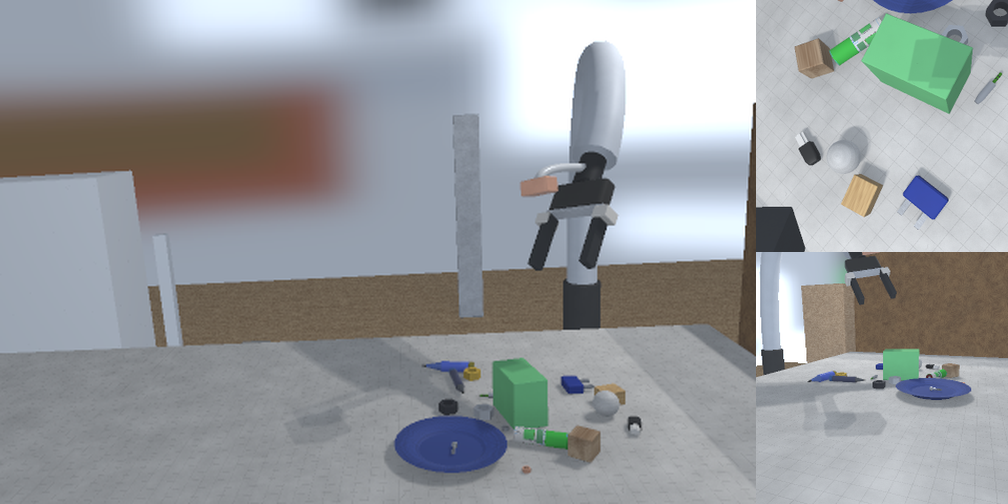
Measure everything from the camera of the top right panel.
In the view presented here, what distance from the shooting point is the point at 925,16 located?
33.2 cm

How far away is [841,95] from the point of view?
13.64 inches

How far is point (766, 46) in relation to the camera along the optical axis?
385 millimetres

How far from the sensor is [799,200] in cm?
34.3
